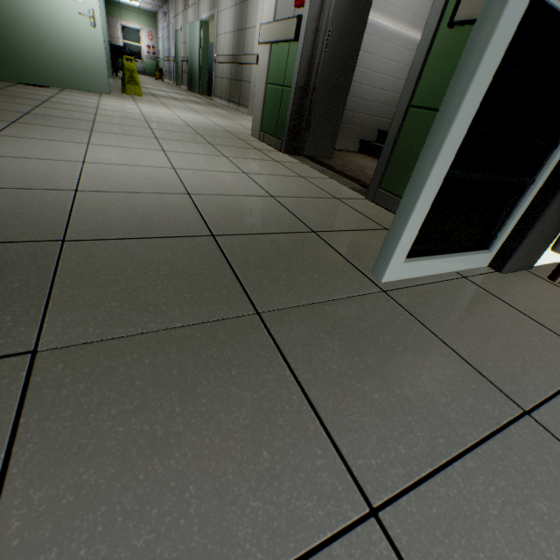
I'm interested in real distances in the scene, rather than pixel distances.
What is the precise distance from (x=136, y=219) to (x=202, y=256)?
388 mm

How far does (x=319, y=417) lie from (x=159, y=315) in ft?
1.52

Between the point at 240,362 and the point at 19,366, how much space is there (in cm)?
43

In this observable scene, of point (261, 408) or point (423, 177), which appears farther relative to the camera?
point (423, 177)

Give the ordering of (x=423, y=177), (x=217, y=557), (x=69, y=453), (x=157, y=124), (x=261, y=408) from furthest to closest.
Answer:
1. (x=157, y=124)
2. (x=423, y=177)
3. (x=261, y=408)
4. (x=69, y=453)
5. (x=217, y=557)

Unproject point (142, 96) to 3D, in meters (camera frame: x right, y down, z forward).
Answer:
(-2.80, -3.72, 5.68)

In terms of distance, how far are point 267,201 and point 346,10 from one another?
2.30 metres

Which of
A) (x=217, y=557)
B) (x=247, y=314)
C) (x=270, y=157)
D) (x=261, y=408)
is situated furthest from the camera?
(x=270, y=157)

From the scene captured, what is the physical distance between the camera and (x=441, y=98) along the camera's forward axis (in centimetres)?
155

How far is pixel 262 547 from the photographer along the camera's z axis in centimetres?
39

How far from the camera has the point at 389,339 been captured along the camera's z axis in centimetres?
81

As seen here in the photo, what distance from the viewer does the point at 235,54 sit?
276 inches

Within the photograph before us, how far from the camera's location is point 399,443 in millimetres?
555

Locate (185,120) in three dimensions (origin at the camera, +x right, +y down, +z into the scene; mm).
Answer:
(-1329, -2257, 3957)

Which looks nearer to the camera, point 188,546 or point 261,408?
point 188,546

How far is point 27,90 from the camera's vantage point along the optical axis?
11.9 ft

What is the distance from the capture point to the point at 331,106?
9.77ft

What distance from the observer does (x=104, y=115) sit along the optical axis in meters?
3.08

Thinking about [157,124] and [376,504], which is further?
[157,124]

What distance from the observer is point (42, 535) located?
36cm

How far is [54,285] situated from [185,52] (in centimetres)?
1496

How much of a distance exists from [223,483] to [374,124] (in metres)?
4.94

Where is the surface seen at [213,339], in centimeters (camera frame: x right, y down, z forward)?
(-16, 15, 69)
